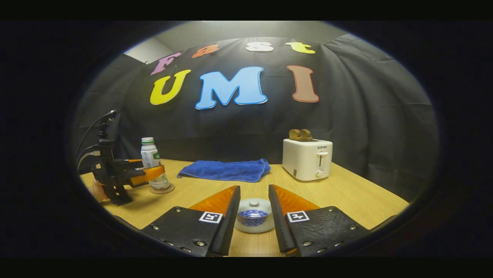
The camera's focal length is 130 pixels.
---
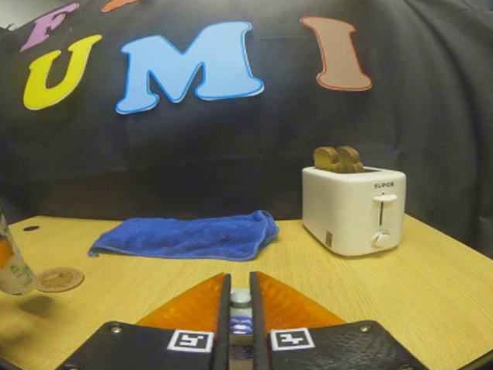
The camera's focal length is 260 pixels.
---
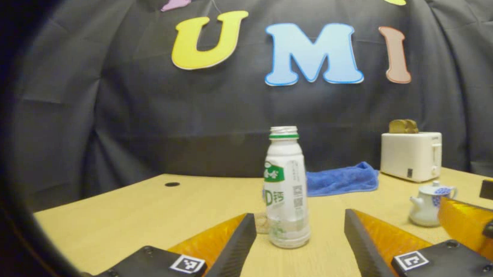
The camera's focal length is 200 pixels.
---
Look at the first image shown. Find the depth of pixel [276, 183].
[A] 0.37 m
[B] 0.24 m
[A]
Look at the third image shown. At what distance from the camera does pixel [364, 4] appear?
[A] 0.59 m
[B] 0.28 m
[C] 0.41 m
[A]
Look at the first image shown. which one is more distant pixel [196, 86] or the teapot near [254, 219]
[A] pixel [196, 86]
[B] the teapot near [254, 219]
[A]
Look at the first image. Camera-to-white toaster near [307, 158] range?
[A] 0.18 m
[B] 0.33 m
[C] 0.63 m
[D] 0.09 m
[B]
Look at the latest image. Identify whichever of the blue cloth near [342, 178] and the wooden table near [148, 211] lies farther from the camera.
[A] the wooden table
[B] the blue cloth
[B]
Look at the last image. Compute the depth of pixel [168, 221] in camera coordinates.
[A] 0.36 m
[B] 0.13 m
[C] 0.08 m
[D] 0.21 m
[A]
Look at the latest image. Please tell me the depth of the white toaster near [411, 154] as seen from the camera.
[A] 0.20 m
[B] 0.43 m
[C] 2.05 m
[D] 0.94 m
[B]
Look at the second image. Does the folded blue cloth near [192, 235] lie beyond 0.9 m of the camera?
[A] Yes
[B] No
[B]
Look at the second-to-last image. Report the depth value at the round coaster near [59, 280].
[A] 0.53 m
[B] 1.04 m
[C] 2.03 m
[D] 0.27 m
[D]
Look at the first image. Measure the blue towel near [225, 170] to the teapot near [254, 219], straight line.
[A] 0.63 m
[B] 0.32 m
[B]
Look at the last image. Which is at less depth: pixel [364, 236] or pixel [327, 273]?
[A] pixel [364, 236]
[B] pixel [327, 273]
[A]
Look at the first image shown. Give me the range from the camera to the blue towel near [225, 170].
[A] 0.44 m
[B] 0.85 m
[A]
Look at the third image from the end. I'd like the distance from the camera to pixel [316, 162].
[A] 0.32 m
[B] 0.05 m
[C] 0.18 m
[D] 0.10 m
[A]
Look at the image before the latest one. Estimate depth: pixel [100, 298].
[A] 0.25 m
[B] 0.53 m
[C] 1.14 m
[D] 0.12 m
[A]
